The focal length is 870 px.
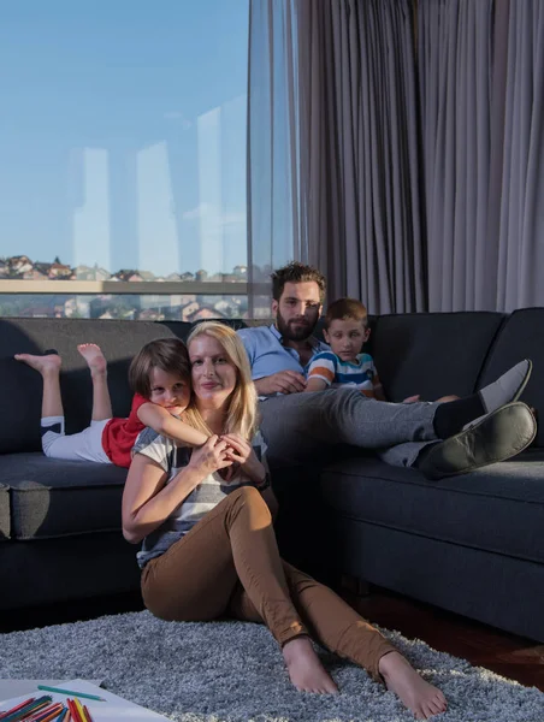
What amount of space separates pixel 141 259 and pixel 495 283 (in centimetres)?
171

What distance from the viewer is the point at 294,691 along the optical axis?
172cm

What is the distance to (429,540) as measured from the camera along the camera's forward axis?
214 centimetres

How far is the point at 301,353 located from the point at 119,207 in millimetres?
1533

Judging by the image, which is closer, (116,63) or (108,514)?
(108,514)

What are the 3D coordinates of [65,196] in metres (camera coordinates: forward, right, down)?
(4.12, -0.97, -0.77)

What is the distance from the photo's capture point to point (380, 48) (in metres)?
4.60

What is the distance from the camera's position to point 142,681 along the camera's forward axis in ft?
5.90

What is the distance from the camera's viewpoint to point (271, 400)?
2.73 m

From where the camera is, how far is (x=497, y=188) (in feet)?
13.5

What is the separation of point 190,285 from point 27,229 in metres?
0.83

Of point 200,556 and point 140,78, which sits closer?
point 200,556

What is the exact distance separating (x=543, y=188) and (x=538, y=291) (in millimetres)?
446

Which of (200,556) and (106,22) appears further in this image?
(106,22)

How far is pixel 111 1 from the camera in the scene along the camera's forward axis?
4277 mm

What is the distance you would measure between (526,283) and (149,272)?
5.83 feet

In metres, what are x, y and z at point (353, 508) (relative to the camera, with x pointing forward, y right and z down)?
(2.35, 0.22, 0.40)

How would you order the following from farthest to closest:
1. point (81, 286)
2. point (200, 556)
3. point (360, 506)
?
point (81, 286) > point (360, 506) > point (200, 556)

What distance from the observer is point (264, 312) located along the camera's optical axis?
4359 millimetres

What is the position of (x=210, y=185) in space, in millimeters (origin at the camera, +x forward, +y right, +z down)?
(4410, -313, -884)

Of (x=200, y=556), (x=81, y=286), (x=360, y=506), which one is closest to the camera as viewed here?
(x=200, y=556)

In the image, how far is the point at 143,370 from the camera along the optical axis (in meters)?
2.27

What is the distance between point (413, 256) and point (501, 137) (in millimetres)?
811
